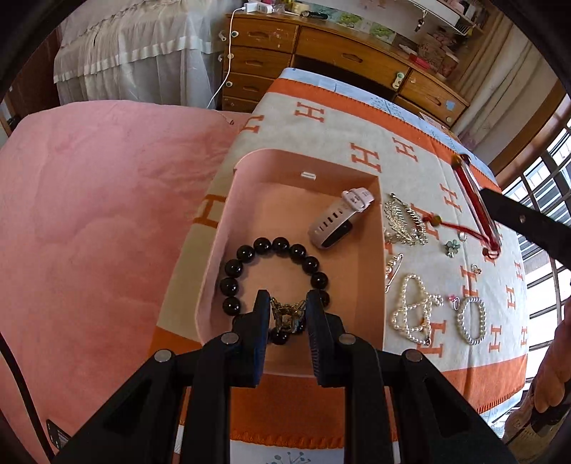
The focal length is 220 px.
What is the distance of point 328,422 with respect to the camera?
0.138 meters

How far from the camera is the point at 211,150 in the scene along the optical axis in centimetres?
40.0

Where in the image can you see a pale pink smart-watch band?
[339,217]

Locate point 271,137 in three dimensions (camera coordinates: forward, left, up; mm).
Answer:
(258, 16, 133)

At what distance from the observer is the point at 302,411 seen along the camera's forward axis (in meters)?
0.141

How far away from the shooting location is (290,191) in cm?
22.3

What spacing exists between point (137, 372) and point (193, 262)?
0.131 meters

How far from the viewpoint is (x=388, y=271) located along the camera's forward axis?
0.668 ft

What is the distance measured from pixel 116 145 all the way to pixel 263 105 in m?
0.380

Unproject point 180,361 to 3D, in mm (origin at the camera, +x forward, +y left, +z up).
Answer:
(69, 40, -46)

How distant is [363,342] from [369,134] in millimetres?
333

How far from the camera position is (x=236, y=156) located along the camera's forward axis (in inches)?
9.29

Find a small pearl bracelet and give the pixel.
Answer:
(473,319)

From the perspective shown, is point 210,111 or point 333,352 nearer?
point 333,352

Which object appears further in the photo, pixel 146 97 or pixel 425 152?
pixel 146 97

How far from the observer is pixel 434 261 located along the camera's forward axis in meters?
0.225

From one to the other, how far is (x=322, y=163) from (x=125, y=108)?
642mm

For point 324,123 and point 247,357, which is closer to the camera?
point 247,357

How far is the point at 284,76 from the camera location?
0.352m

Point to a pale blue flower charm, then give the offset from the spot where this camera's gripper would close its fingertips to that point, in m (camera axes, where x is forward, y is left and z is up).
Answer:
[451, 247], offset (0.099, -0.222, 0.028)

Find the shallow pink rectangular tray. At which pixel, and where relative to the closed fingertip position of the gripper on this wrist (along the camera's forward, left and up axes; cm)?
(228,213), offset (3.6, 4.3, 5.7)

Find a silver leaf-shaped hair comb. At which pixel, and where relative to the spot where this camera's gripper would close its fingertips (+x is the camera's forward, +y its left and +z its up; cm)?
(407, 221), offset (10.8, -15.1, 6.0)
